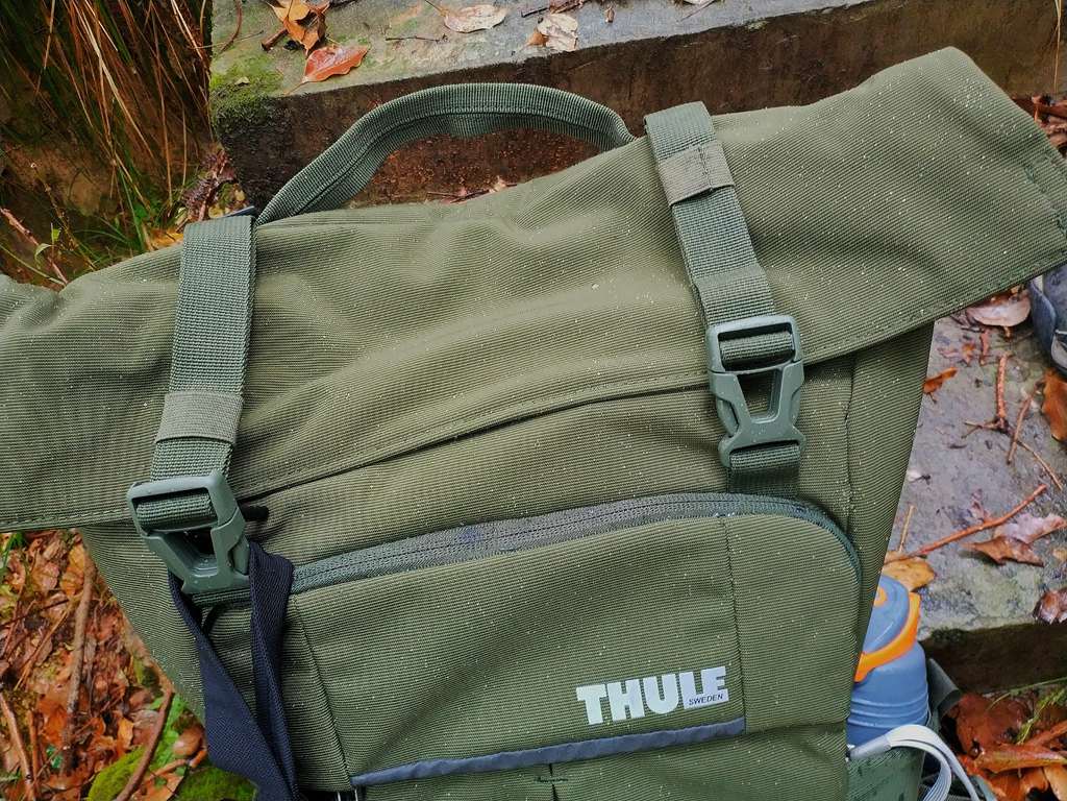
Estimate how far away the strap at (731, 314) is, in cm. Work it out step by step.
Opposite edges: (693, 103), (781, 493)
Actual size: about 15.2 cm
Size in the image = sqrt((781 - 693)^2 + (493 - 103)^2) = 400 px
Focal length: about 990 px
Distance = focal length * actual size / size in the image = 990 * 15.2 / 400 = 37.6 cm
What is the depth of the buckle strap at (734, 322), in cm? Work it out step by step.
Opposite edges: (692, 102), (781, 493)
Actual size: about 15.2 cm
Size in the image = sqrt((781 - 692)^2 + (493 - 102)^2) = 401 px
Distance = focal length * actual size / size in the image = 990 * 15.2 / 401 = 37.5 cm
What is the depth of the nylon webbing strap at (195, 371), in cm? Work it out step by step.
Opposite edges: (232, 215), (176, 531)
Actual size: about 12.0 cm
Size in the image = sqrt((232 - 176)^2 + (531 - 215)^2) = 321 px
Distance = focal length * actual size / size in the image = 990 * 12.0 / 321 = 37.0 cm
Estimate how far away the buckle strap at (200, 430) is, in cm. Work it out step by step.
Opposite edges: (198, 221), (188, 595)
Actual size: about 14.0 cm
Size in the image = sqrt((198 - 188)^2 + (595 - 221)^2) = 374 px
Distance = focal length * actual size / size in the image = 990 * 14.0 / 374 = 37.1 cm
